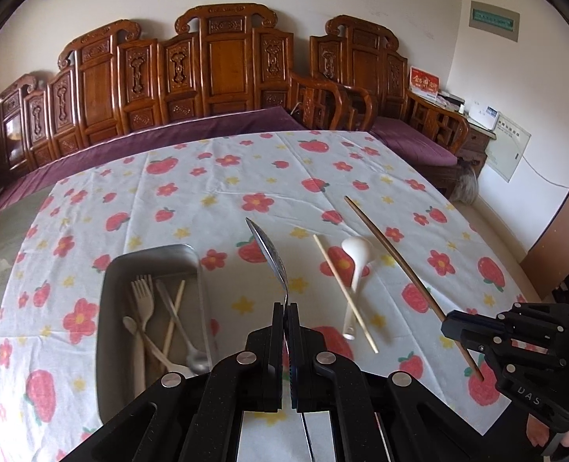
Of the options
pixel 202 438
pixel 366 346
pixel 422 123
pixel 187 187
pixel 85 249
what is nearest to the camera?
pixel 202 438

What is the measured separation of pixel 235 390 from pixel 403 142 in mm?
1159

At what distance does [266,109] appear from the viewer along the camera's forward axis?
1.16 meters

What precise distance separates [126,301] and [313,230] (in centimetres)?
29.1

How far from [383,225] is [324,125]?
0.64 meters

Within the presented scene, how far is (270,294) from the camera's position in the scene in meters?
0.29

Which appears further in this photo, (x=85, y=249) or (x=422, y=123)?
(x=422, y=123)

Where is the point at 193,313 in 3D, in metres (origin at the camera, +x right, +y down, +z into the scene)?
(-0.108, 0.096, 0.259)

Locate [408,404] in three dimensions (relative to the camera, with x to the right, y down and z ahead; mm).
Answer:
(37, 50, 50)

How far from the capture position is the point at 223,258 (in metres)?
0.32

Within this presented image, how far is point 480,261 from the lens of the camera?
13.99 inches

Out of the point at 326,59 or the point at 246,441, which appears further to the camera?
the point at 326,59

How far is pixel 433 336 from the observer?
0.822ft

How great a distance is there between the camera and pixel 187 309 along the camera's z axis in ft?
0.86

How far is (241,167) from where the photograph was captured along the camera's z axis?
501mm

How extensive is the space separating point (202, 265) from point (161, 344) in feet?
0.40

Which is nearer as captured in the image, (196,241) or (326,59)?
(196,241)

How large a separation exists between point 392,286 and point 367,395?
0.28 m

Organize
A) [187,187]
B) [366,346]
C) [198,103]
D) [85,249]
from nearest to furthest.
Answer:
[366,346] → [85,249] → [187,187] → [198,103]

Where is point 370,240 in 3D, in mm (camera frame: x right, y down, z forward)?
(138, 13, 370)

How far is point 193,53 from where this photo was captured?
913mm

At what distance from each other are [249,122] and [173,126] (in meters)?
0.38

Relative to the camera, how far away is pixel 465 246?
1.252ft
